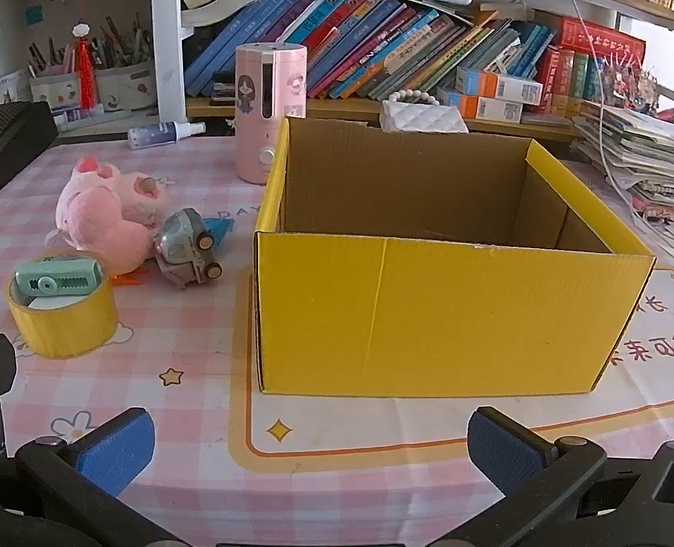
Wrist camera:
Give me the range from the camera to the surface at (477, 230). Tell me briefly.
It's about 18.8 inches away.
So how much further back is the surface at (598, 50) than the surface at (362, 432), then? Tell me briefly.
It's 19.5 inches deeper.
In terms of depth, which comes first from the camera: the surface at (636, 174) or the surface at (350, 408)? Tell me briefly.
The surface at (350, 408) is closer.
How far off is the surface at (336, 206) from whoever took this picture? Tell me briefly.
Looks like 18.1 inches.
